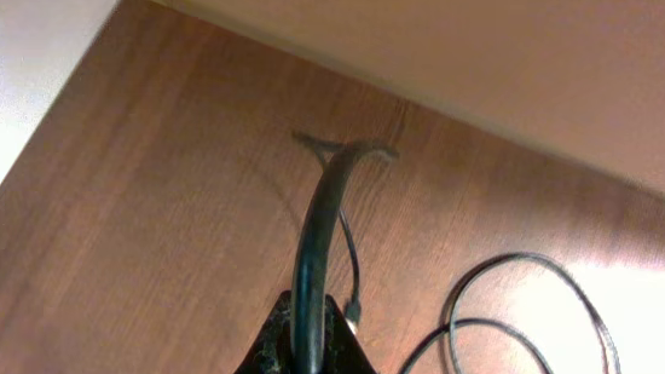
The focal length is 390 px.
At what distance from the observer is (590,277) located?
41.5 cm

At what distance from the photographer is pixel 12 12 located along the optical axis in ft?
1.256

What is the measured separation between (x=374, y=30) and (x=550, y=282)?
311 mm

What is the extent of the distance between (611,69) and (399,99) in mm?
208

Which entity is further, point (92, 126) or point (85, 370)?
point (92, 126)

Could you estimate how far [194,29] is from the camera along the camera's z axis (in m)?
0.493

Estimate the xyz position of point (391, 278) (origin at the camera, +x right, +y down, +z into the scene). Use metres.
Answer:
(0.061, 0.096, 0.420)

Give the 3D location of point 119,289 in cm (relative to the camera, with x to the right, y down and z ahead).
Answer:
(-23.7, 11.4, 42.5)

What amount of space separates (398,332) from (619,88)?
0.291 m

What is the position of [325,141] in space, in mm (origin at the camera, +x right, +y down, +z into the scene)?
(-8, -54, 455)

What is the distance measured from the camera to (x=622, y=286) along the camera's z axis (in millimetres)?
413

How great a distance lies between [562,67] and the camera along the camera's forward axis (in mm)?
323

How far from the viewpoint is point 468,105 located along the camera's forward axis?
0.425m

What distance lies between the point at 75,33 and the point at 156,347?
390mm

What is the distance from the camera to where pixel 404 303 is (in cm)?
41.4

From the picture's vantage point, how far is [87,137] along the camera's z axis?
46.4 cm

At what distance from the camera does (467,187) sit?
439mm

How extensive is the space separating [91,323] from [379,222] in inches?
13.17

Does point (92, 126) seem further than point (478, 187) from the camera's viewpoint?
Yes

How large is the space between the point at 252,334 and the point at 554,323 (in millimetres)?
307
